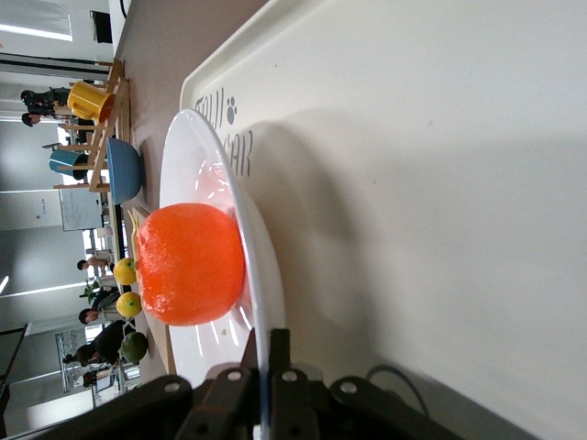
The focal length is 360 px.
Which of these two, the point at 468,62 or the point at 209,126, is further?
the point at 209,126

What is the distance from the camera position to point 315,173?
0.170 metres

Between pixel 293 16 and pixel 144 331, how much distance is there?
3.209ft

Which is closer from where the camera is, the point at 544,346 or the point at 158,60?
the point at 544,346

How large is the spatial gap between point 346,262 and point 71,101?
945 millimetres

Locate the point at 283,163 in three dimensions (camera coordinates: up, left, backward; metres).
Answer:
(0.032, 0.007, -0.195)

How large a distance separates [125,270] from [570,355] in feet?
3.043

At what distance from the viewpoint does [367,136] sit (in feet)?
0.449

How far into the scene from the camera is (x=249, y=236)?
141 mm

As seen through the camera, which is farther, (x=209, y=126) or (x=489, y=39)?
(x=209, y=126)

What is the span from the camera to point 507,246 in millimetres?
94

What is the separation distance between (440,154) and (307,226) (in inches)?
3.27

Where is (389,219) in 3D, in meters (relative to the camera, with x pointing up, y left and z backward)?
(0.001, -0.034, -0.131)

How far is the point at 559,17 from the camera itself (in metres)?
0.080

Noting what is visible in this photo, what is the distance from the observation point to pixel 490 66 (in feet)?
0.308

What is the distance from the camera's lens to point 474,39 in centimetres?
9.7

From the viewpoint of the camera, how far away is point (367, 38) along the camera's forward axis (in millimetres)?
132
